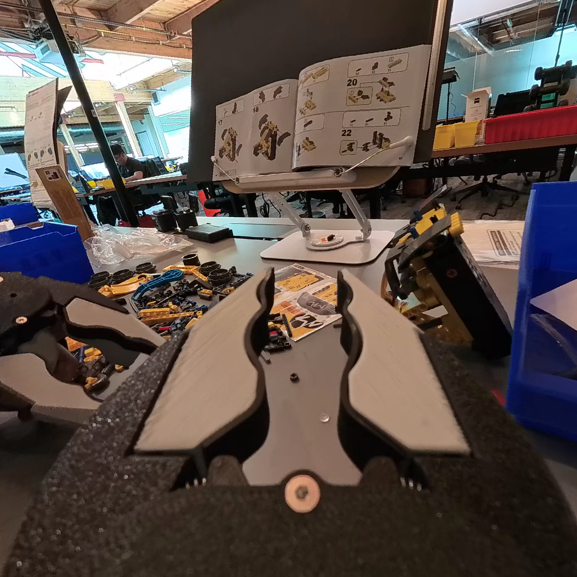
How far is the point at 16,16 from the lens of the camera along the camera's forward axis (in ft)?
16.178

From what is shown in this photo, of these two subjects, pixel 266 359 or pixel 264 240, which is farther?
pixel 264 240

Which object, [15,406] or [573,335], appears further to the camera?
[573,335]

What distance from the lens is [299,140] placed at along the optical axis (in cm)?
42.5

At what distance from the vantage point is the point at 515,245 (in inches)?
16.98

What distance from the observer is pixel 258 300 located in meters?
0.111

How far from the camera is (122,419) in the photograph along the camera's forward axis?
70 mm

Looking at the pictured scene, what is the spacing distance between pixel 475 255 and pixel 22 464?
21.38 inches

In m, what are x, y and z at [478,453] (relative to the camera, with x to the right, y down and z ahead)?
(0.039, 0.034, 0.058)

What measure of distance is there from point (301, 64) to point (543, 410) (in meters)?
0.484

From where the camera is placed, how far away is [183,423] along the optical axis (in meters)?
0.068

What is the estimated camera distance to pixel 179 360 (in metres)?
0.085

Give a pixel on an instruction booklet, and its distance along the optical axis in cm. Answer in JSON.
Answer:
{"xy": [319, 115], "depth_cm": 40.5}

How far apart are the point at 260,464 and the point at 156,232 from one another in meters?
0.717

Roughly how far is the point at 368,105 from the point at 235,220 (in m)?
0.615

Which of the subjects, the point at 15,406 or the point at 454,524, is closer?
the point at 454,524

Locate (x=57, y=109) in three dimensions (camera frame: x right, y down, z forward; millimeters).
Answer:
(-848, -661, 1223)

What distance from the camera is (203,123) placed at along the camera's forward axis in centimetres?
58.8

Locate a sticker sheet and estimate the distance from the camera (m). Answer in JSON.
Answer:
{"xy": [308, 303], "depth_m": 0.391}
